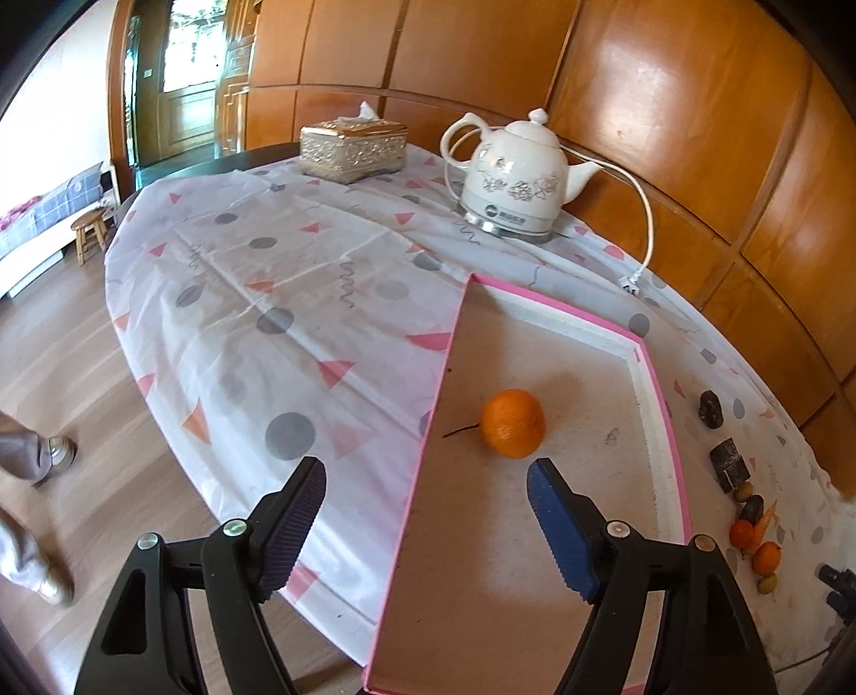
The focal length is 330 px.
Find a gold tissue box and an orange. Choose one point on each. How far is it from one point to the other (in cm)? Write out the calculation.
Gold tissue box: at (352, 145), depth: about 40.7 cm
Orange: at (513, 431), depth: about 16.9 cm
Offset in the image plane: about 41.1 cm
Depth offset = 40.7 - 16.9 = 23.8 cm
Straight-line distance = sqrt(offset in the image plane^2 + depth offset^2) = sqrt(41.1^2 + 23.8^2) = 47.5 cm
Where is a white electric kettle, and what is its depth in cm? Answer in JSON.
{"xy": [513, 176], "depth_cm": 35.3}
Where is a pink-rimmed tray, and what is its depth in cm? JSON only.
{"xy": [666, 438], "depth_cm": 19.9}
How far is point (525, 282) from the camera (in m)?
0.337
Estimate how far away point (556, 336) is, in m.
0.282
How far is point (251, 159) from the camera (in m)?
0.511
